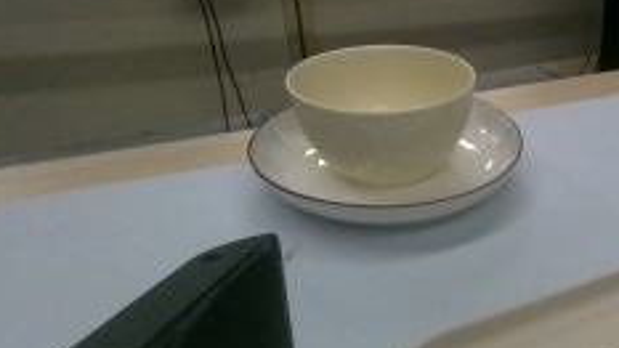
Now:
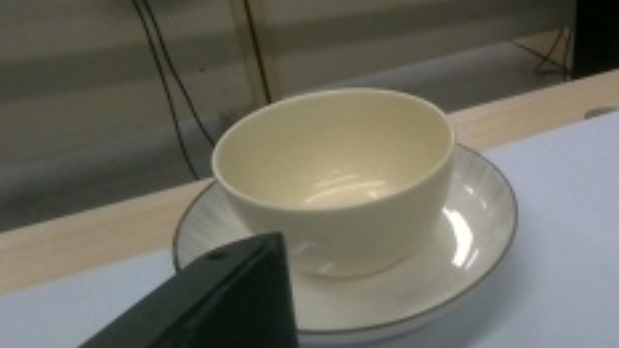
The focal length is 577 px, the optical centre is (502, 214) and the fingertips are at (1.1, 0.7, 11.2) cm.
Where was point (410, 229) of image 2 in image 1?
[431, 152]
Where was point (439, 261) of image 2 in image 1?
[454, 179]
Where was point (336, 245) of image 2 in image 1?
[373, 148]
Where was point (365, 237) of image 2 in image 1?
[395, 148]
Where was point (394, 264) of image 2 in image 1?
[416, 181]
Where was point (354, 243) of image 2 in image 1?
[387, 151]
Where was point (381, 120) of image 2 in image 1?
[415, 69]
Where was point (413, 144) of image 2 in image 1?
[439, 89]
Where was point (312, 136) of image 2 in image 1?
[359, 79]
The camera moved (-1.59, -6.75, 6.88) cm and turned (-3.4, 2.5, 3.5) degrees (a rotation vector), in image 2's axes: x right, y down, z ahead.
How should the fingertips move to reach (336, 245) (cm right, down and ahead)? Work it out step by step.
Match in image 1: (373, 148)
Lens distortion: small
Corrected for the turn = (373, 148) rotated by (3.4, -2.5, -3.5) degrees = (340, 121)
Shift in y = 121 − 245 = -124 px
Pixels from centre = 121 − 214 = -93 px
Depth = (focal length × move down − pixels from centre × move ahead) ÷ shift = (577 × (-6.75) − (-93) × 6.88) ÷ (-124) = (-3894.75 − (-639.84)) ÷ (-124) = -3254.91 ÷ (-124) = 26.2 cm
Right of the camera = (x − centre x) × depth ÷ focal length = (336 − 502) × 26.2 ÷ 577 = -7.5 cm
Down from the camera = (y − centre y) × depth ÷ focal length = (245 − 214) × 26.2 ÷ 577 = 1.4 cm
Offset = (right, down, depth) − fingertips = (-7.5, 1.4, 26.2) − (1.1, 0.7, 11.2) = (-8.6, 0.7, 15.0) cm
If I closed now, would that point be between the fingertips? no
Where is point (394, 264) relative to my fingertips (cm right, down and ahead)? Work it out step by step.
Match in image 1: (416, 181)
Lens distortion: small
Corrected for the turn = (416, 181) rotated by (3.4, -2.5, -3.5) degrees = (387, 152)
Shift in y = 152 − 264 = -112 px
Pixels from centre = 152 − 214 = -62 px
Depth = (focal length × move down − pixels from centre × move ahead) ÷ shift = (577 × (-6.75) − (-62) × 6.88) ÷ (-112) = (-3894.75 − (-426.56)) ÷ (-112) = -3468.19 ÷ (-112) = 31.0 cm
Right of the camera = (x − centre x) × depth ÷ focal length = (394 − 502) × 31.0 ÷ 577 = -5.8 cm
Down from the camera = (y − centre y) × depth ÷ focal length = (264 − 214) × 31.0 ÷ 577 = 2.7 cm
Offset = (right, down, depth) − fingertips = (-5.8, 2.7, 31.0) − (1.1, 0.7, 11.2) = (-6.9, 2.0, 19.8) cm
If I closed now, would that point be between the fingertips? no
